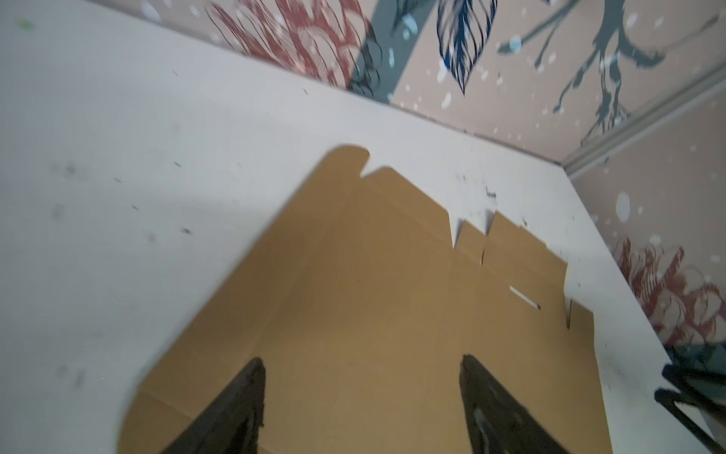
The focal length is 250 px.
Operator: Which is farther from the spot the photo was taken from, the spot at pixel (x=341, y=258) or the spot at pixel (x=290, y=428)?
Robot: The spot at pixel (x=341, y=258).
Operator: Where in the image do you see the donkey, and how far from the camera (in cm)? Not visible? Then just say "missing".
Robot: missing
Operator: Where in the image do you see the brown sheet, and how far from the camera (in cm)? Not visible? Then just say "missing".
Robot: (x=373, y=275), 28.7 cm
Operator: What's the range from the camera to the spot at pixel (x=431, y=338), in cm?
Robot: 28.1 cm.
